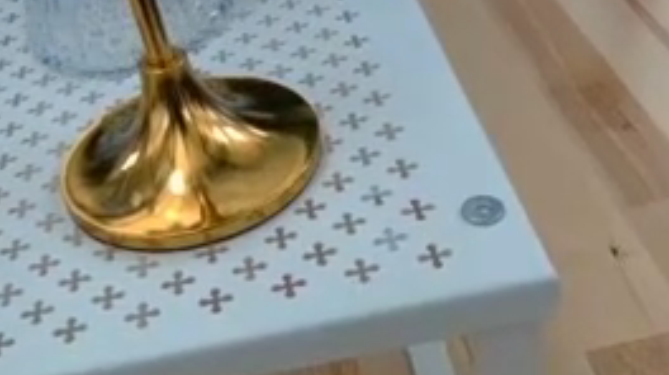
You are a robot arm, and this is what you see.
**Question:** Is the spot at x=624, y=41 further back in the scene than the spot at x=87, y=345? (Y/N)
**Answer:** Y

**Question:** Is the spot at x=406, y=340 further back in the scene than the spot at x=495, y=57? (Y/N)
**Answer:** N

**Question:** Is the spot at x=95, y=203 further back in the scene than the spot at x=617, y=272? (Y/N)
**Answer:** N

**Question:** Checking: how far is the spot at x=219, y=188 from my camera right now?
**Answer:** Its depth is about 20.3 centimeters.

